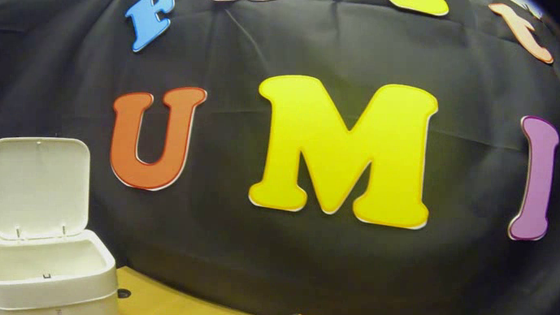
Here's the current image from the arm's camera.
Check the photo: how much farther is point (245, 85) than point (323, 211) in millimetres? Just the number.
81
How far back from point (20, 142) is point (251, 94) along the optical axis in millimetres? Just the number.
282
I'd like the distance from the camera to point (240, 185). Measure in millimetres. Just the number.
516
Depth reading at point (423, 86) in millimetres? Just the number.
468
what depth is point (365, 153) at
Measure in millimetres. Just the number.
467
